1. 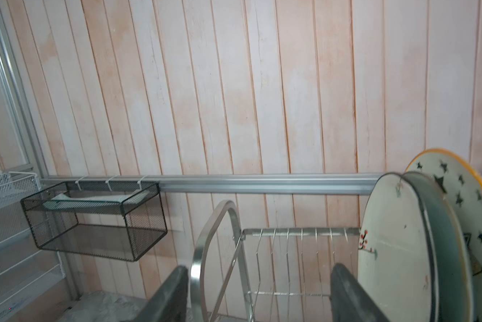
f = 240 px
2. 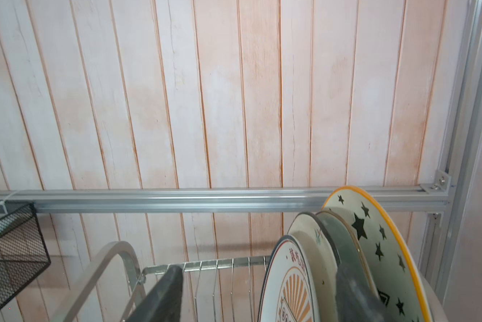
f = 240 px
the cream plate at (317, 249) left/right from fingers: 6 cm right
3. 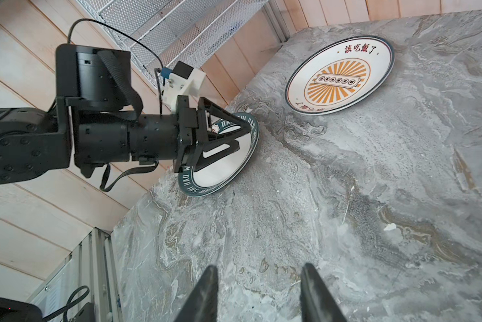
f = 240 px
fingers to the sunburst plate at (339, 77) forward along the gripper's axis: 40 cm
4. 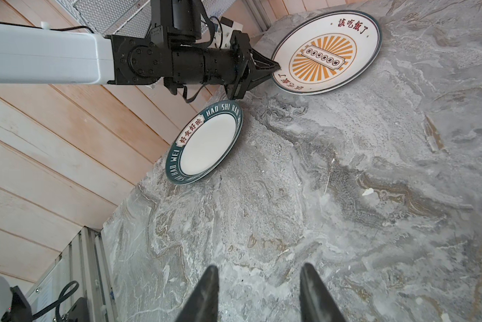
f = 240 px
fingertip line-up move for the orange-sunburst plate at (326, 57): 13 cm right, then 1 cm up
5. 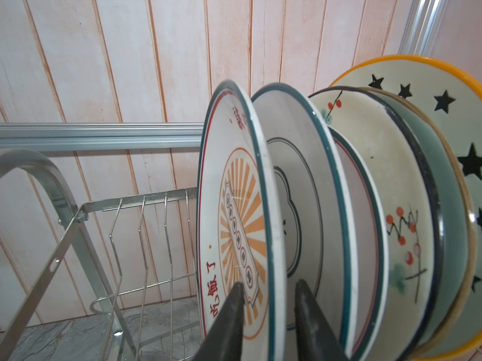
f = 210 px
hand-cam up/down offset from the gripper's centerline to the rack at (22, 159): 3 cm up
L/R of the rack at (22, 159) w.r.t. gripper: Left
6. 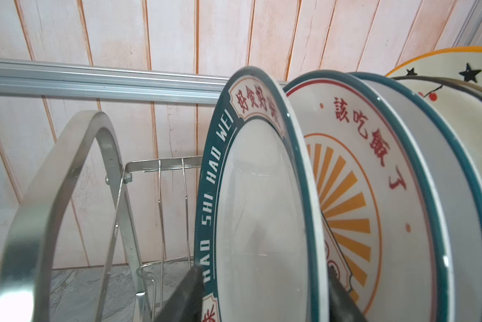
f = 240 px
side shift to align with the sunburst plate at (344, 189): 6 cm right
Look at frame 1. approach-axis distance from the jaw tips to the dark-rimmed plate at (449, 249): 7 cm
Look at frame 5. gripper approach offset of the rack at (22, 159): 8 cm
